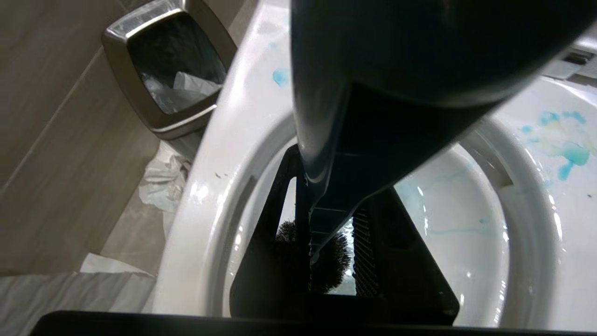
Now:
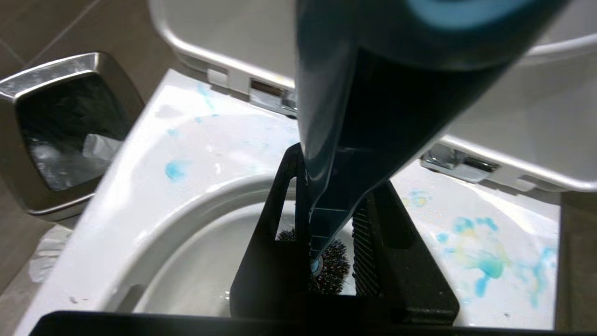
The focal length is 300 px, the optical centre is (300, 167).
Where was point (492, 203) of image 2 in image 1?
[581, 98]
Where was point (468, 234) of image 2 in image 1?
[554, 126]
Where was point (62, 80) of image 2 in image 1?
[159, 20]
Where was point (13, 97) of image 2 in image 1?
[124, 37]
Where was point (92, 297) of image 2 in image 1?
[230, 174]
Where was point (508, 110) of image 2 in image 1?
out of view
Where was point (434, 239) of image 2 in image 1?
[517, 131]
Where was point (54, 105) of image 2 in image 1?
[152, 45]
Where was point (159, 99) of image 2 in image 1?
[260, 16]
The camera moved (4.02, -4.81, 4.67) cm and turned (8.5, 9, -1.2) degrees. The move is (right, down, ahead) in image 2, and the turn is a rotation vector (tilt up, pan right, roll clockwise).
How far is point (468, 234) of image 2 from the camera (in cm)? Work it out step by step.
In image 1: (554, 126)
Lens distortion: small
With the camera's turn undone = (554, 126) rotated by (-8.5, -9, 1.2) degrees = (481, 177)
Disparity in y = 177 − 234 = -57 px
Pixels from centre = 177 − 167 = 10 px
Depth = (focal length × move down − pixels from centre × move ahead) ÷ disparity = (300 × (-4.81) − 10 × 4.67) ÷ (-57) = (-1443 − 46.7) ÷ (-57) = -1489.7 ÷ (-57) = 26.1 cm
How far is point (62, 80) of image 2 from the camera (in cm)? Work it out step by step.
In image 1: (159, 20)
Lens distortion: small
With the camera's turn undone = (159, 20) rotated by (-8.5, -9, 1.2) degrees = (111, 58)
Disparity in x = 111 − 62 = 49 px
Pixels from centre = 111 − 300 = -189 px
Depth = (focal length × move right − pixels from centre × move ahead) ÷ disparity = (300 × 4.02 − (-189) × 4.67) ÷ 49 = (1206 − (-882.63)) ÷ 49 = 2088.63 ÷ 49 = 42.6 cm
